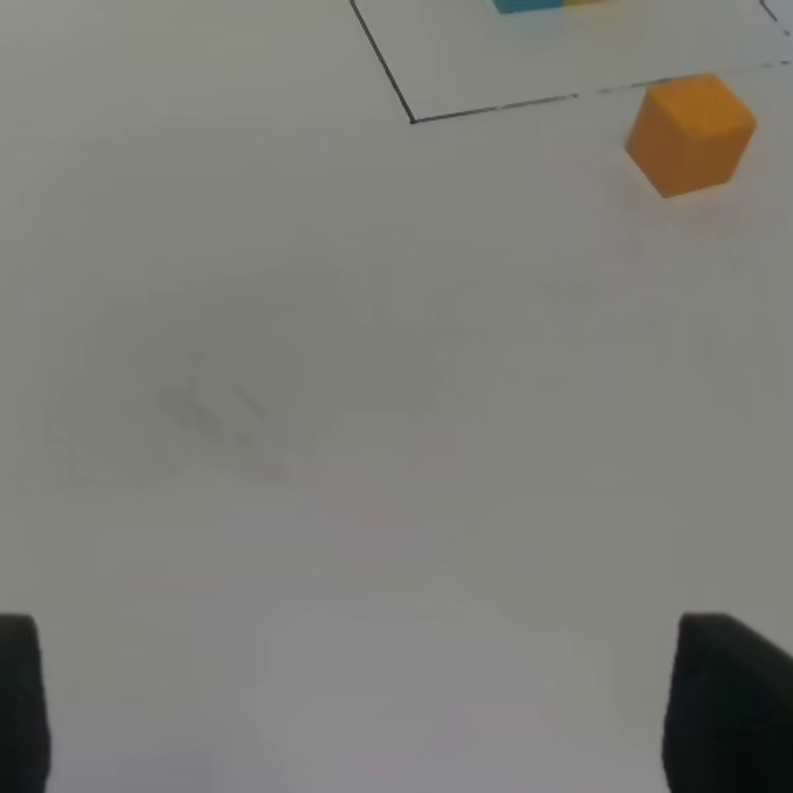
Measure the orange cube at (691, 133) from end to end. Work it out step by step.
Real size ≈ 5.3 cm
Edge pixels: (678, 79), (705, 187)
Size in the image = √((705 - 678)² + (187 - 79)²) = 111 px
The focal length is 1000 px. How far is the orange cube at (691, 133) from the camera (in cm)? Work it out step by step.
Distance = focal length × real size / size in the image = 1000 × 5.3 / 111 = 47.7 cm
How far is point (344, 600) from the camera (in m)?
0.369
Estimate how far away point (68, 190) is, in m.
0.479
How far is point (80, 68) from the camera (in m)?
0.528
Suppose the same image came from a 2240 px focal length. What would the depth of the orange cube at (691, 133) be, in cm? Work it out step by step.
Distance = focal length × real size / size in the image = 2240 × 5.3 / 111 = 107.0 cm
